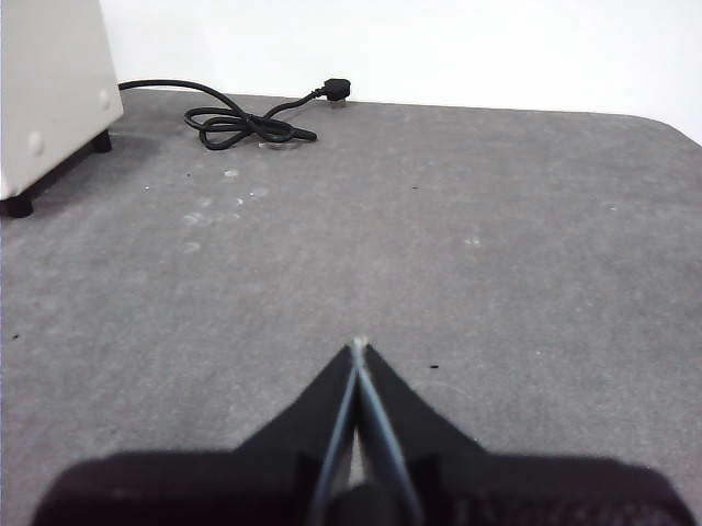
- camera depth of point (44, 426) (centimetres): 24.1
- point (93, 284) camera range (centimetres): 33.6
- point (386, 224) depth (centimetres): 42.3
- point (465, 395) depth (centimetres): 27.1
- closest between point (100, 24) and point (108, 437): point (108, 437)
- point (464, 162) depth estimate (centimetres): 54.3
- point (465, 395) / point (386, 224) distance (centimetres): 18.8
